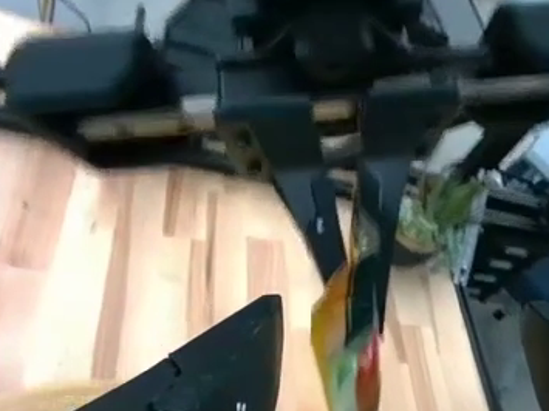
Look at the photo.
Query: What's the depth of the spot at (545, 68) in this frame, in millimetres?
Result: around 144 millimetres
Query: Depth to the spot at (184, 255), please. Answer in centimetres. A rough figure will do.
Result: around 52 centimetres
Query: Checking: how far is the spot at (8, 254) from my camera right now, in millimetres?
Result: around 471 millimetres
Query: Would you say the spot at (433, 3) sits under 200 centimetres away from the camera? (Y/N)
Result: Y
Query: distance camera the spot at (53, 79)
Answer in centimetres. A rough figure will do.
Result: around 15 centimetres
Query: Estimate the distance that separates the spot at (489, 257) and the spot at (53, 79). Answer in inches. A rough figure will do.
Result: around 28 inches
